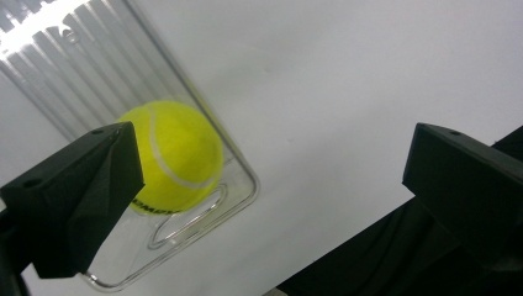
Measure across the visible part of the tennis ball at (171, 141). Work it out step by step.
Real size ≈ 6.0 cm
Endpoints: (165, 99), (181, 209)
Size in pixels = √((181 − 165)² + (209 − 99)²) = 111 px
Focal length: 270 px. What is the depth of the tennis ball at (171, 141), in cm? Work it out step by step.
Distance = focal length × real size ÷ size in pixels = 270 × 6.0 ÷ 111 = 14.6 cm
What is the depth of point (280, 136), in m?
0.21
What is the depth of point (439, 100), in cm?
22.5
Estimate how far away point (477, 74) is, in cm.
22.5
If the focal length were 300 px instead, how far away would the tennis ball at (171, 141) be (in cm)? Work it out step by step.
Distance = focal length × real size ÷ size in pixels = 300 × 6.0 ÷ 111 = 16.2 cm
